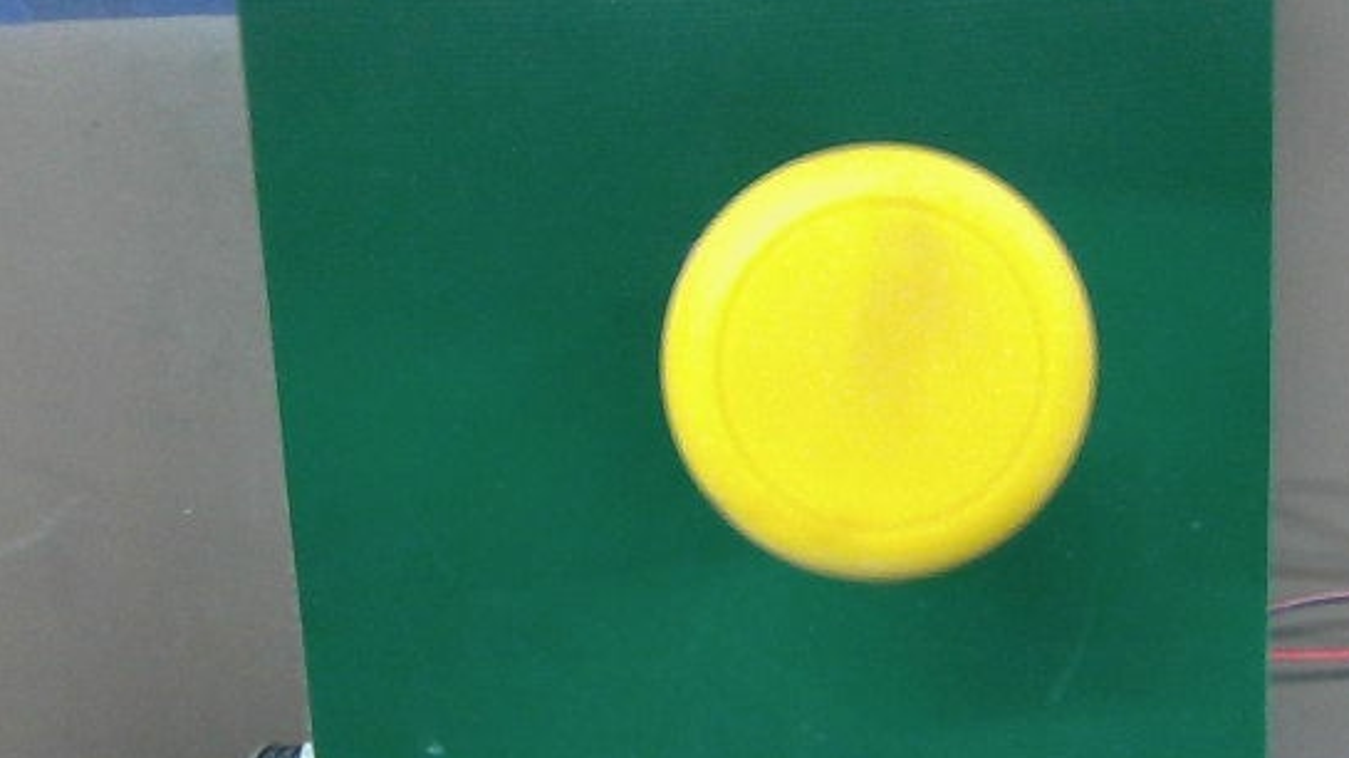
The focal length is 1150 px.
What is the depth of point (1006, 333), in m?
0.14
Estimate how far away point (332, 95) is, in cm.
16.5
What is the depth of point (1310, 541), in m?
0.25
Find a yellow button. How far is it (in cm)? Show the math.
Position in the image: (879, 340)
Edge pixels: (878, 144), (878, 578)
Apparent span = 578 - 144 = 434 px
Physical span ≈ 5.2 cm
Distance = focal length × physical span / apparent span = 1150 × 5.2 / 434 = 13.8 cm
